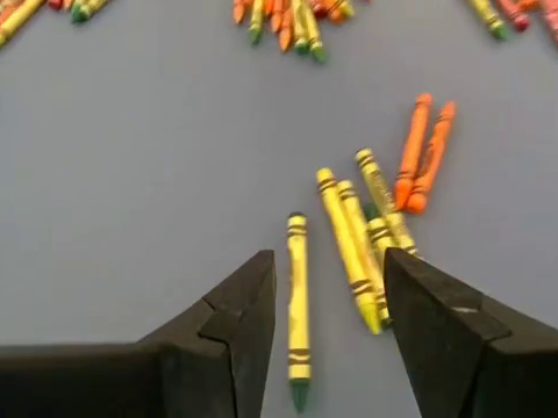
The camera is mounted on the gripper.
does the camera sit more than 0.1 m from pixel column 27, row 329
yes
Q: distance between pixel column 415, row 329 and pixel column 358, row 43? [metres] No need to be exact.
0.26 m
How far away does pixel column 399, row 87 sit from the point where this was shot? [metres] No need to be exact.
0.26 m
